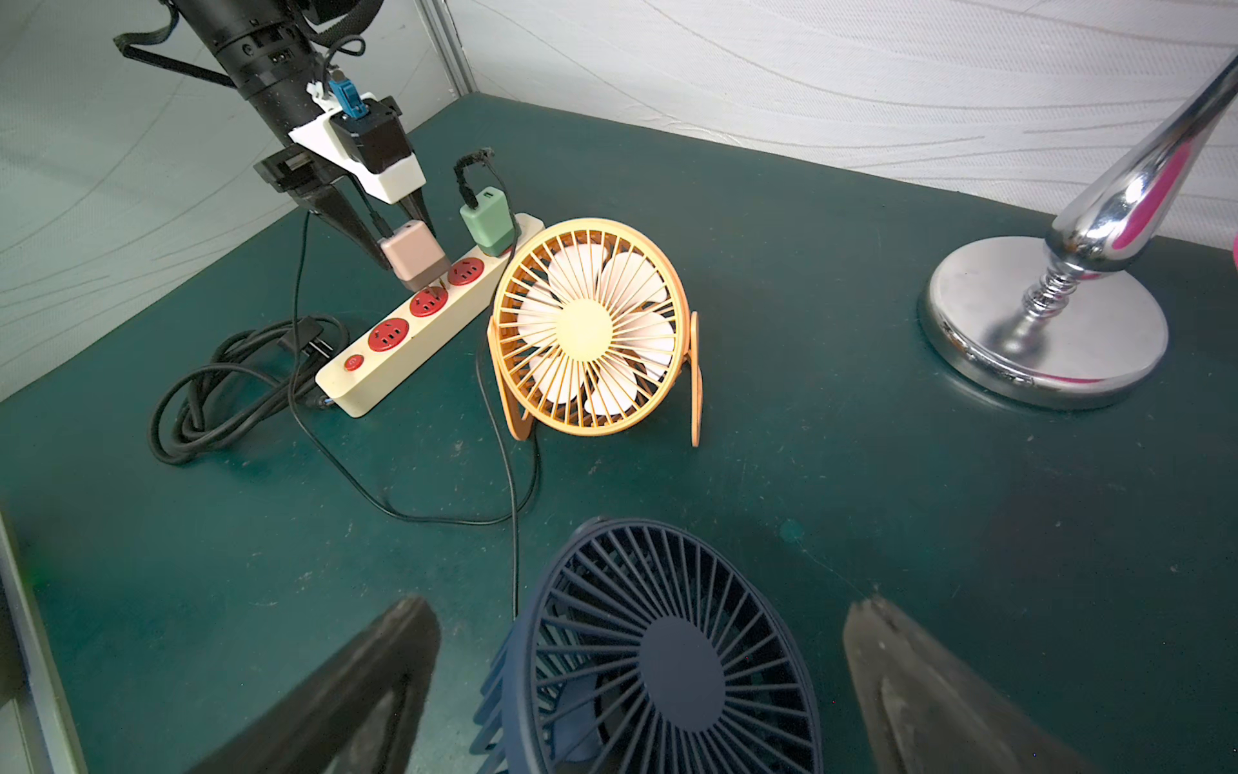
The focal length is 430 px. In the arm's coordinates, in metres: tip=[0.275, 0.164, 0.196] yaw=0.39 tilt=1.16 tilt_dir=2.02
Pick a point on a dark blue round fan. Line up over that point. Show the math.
Dark blue round fan: at (650, 673)
Going straight down, the gripper lands at: (658, 683)
Error right in the picture ≈ -0.003 m
Error up in the picture ≈ 0.003 m
Picture right, in the arm's axes = (cos(yaw), sin(yaw)) = (cos(0.39), sin(0.39)) = (0.925, 0.380)
Picture up, in the arm's axes = (-sin(yaw), cos(yaw)) = (-0.380, 0.925)
Move = error right × picture right + error up × picture up = -0.003 × (0.925, 0.380) + 0.003 × (-0.380, 0.925) = (-0.004, 0.002) m
Goal = tip + move = (0.275, 0.164) + (-0.004, 0.002) = (0.271, 0.166) m
Distance to move = √((-0.004)² + 0.002²) = 0.004 m
Lined up before moving (within 0.02 m)? 0.004 < 0.02, so yes
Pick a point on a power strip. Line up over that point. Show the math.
Power strip: at (397, 345)
Going straight down, the gripper lands at: (658, 683)
Error right in the picture ≈ -0.233 m
Error up in the picture ≈ 0.247 m
Picture right, in the arm's axes = (cos(yaw), sin(yaw)) = (cos(0.39), sin(0.39)) = (0.925, 0.380)
Picture up, in the arm's axes = (-sin(yaw), cos(yaw)) = (-0.380, 0.925)
Move = error right × picture right + error up × picture up = -0.233 × (0.925, 0.380) + 0.247 × (-0.380, 0.925) = (-0.309, 0.140) m
Goal = tip + move = (0.275, 0.164) + (-0.309, 0.140) = (-0.034, 0.304) m
Distance to move = √((-0.309)² + 0.140²) = 0.339 m
Lined up before moving (within 0.02 m)? 0.339 ≥ 0.02, so no
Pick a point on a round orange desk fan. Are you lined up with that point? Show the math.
Round orange desk fan: at (590, 334)
Going straight down, the gripper lands at: (658, 683)
Error right in the picture ≈ -0.041 m
Error up in the picture ≈ 0.187 m
Picture right, in the arm's axes = (cos(yaw), sin(yaw)) = (cos(0.39), sin(0.39)) = (0.925, 0.380)
Picture up, in the arm's axes = (-sin(yaw), cos(yaw)) = (-0.380, 0.925)
Move = error right × picture right + error up × picture up = -0.041 × (0.925, 0.380) + 0.187 × (-0.380, 0.925) = (-0.109, 0.157) m
Goal = tip + move = (0.275, 0.164) + (-0.109, 0.157) = (0.166, 0.321) m
Distance to move = √((-0.109)² + 0.157²) = 0.191 m
Lined up (within 0.02 m)? 0.191 ≥ 0.02, so no
